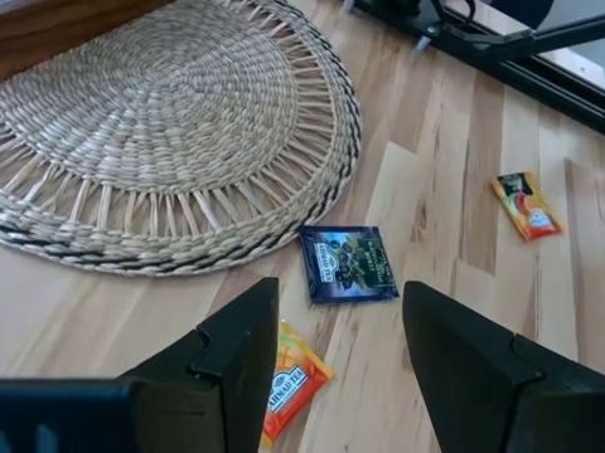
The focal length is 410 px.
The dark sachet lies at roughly 31.9 cm from the camera.
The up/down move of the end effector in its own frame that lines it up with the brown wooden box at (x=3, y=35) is 8.8 cm up.
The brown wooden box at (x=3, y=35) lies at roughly 29.1 cm from the camera.
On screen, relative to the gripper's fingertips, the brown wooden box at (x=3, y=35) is higher.
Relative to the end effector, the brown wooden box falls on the left.
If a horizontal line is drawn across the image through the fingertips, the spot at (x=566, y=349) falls below it.
